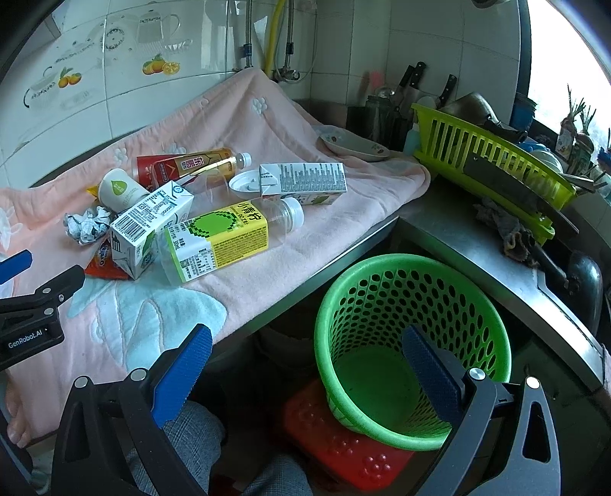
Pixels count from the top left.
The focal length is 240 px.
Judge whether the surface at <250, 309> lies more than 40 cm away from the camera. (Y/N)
N
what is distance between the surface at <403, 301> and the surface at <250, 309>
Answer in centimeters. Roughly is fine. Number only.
28
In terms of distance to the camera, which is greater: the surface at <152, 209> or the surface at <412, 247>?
surface at <412, 247>
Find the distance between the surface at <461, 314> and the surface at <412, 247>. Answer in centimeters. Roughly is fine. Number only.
14
